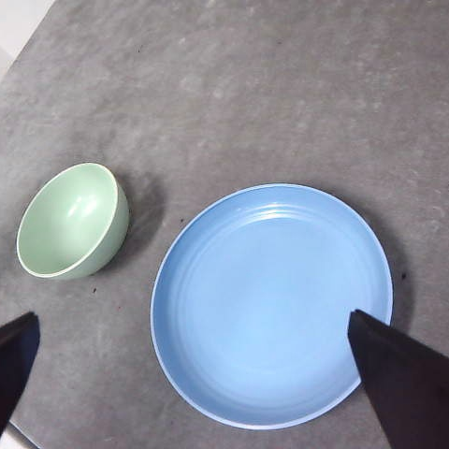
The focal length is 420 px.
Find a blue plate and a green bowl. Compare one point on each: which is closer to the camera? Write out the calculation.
Blue plate: at (262, 281), depth: about 36.8 cm
Green bowl: at (72, 229), depth: about 51.3 cm
Depths: 36.8 < 51.3
Closer to the camera: blue plate
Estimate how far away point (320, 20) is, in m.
0.479
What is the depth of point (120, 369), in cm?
39.6
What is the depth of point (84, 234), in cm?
50.2
